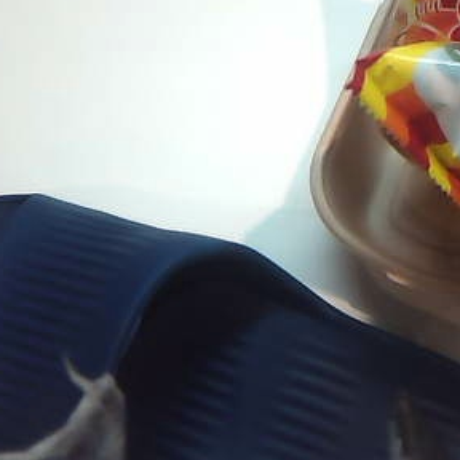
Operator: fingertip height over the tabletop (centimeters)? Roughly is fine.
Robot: 22 cm.
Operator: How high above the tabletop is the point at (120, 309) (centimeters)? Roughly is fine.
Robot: 8 cm.
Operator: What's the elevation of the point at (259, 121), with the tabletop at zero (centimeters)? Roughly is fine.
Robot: 0 cm.
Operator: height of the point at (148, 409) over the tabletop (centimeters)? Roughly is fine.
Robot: 2 cm.
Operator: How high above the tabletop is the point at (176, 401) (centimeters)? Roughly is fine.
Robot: 2 cm.
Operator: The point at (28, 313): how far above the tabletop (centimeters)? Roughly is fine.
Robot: 6 cm.
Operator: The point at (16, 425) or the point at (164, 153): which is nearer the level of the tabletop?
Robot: The point at (164, 153).
